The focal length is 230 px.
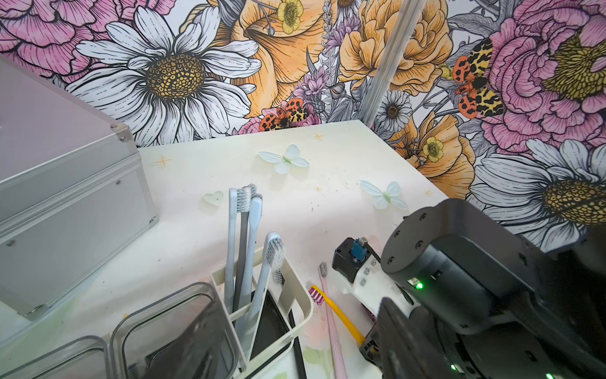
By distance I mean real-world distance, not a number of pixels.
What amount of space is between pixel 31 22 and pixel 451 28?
771 millimetres

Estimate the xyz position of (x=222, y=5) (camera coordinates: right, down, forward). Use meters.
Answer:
(-0.140, -0.302, 0.396)

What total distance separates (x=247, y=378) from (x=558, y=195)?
629 mm

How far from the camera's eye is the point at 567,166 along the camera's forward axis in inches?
17.25

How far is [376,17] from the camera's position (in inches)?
22.57

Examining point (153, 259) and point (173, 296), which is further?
point (153, 259)

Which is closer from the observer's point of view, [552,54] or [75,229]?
[75,229]

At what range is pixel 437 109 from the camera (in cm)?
60.9

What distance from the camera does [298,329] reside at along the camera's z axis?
214 mm

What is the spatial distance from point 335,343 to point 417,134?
58.1 centimetres

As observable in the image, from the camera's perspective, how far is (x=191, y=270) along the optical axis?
326mm

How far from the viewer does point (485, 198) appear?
0.566 meters

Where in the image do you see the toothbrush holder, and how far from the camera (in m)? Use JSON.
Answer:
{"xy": [303, 304], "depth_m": 0.228}

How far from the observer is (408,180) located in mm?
586

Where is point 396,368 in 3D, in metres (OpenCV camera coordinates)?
(0.033, 0.058, 0.082)

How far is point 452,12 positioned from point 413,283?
2.127 ft

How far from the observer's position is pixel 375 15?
56.8cm

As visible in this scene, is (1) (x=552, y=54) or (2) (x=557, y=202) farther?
(2) (x=557, y=202)
